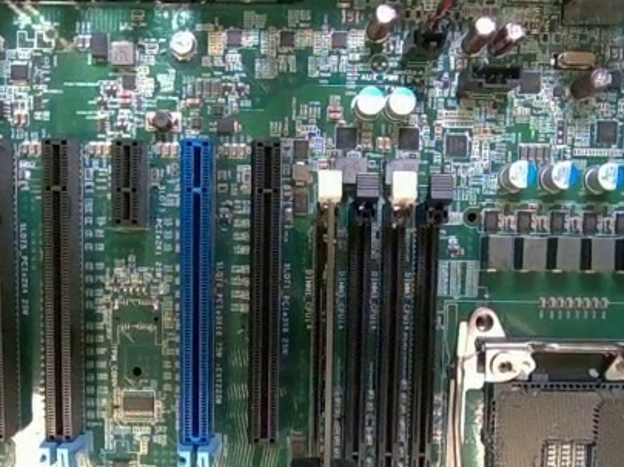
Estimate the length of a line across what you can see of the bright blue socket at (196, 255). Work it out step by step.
True size ≈ 9.1 cm
Edges: (196, 137), (196, 450)
Size in pixels = 450 - 137 = 313 px
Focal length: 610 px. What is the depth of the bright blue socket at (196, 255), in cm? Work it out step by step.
Depth = focal length × true size / size in pixels = 610 × 9.1 / 313 = 17.7 cm
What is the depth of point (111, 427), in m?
0.189
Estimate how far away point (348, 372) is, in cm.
18.5
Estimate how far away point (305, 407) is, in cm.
18.8
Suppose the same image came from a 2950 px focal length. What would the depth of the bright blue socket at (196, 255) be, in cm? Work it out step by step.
Depth = focal length × true size / size in pixels = 2950 × 9.1 / 313 = 85.8 cm
